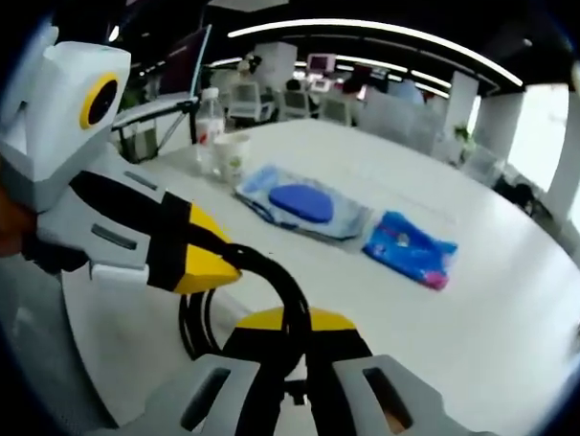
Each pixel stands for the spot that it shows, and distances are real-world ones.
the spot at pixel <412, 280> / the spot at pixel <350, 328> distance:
19.5cm.
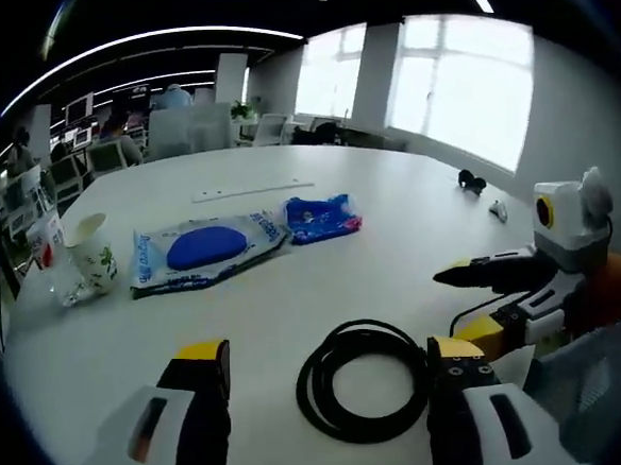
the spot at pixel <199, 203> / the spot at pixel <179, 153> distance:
75.3cm.
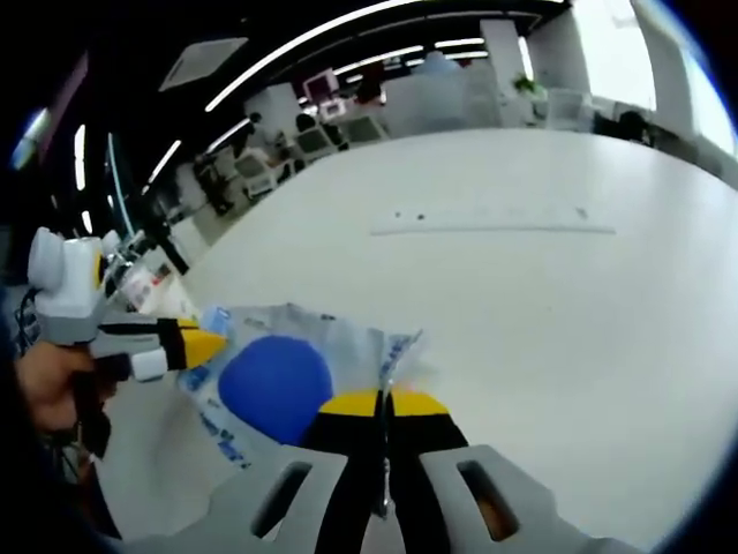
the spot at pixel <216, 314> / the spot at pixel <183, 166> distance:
581.1cm.
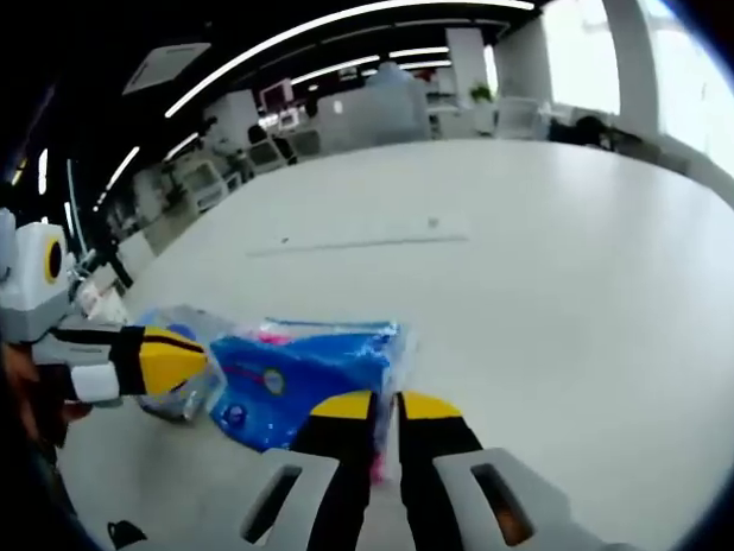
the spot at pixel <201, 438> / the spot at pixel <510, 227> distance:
35.9cm.
